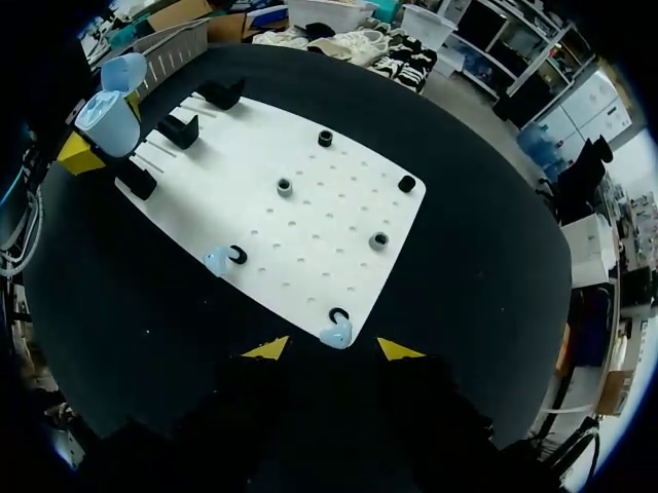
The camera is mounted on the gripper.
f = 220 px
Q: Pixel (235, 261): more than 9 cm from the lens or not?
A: yes
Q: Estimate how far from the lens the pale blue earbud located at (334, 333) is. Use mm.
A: Maybe 115 mm.
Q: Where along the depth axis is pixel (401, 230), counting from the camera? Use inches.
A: 6.5 in.
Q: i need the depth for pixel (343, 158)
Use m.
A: I'd estimate 0.172 m.
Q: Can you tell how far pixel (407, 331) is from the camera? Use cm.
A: 15.9 cm.
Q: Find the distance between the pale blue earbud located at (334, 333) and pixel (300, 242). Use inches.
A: ~2.7 in
